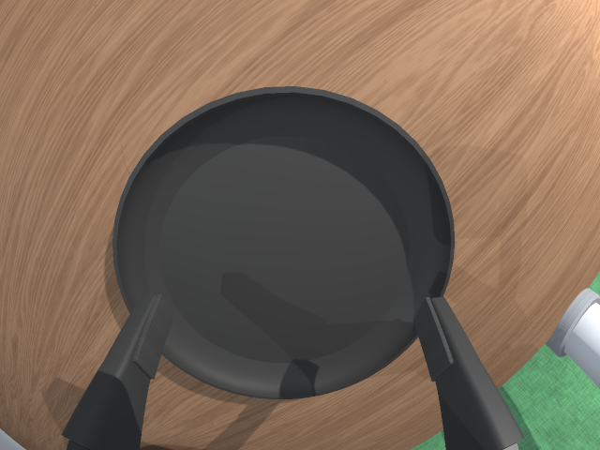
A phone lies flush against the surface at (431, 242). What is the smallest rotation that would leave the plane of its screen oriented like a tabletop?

36 deg

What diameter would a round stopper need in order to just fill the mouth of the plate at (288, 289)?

15 centimetres

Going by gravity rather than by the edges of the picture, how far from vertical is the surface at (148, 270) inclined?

65 deg

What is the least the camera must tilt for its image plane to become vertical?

71 deg

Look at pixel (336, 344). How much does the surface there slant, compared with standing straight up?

90 deg

